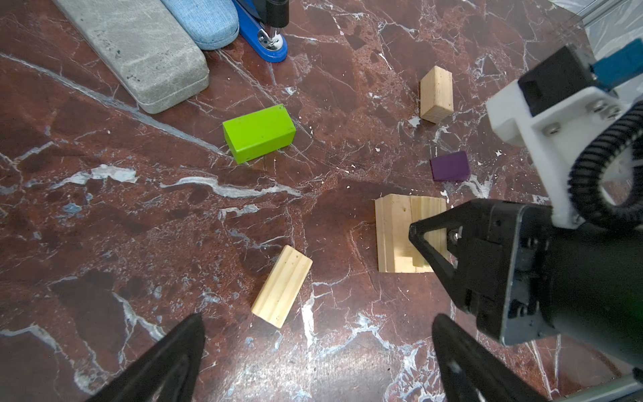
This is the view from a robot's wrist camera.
<question>Judging by the camera image, is 'the gripper is not to the left of the purple block near (449, 166)' false or true?</question>
<answer>false</answer>
<question>If a loop walks image rows from top to bottom, which of the wood block near (275, 299) or the purple block near (449, 166) does it hit first?</question>
<answer>the purple block</answer>
<question>If this photo were cut into a left photo and a right photo, which one, left or right, would the purple block near (449, 166) mostly fit into?</question>
<answer>right</answer>
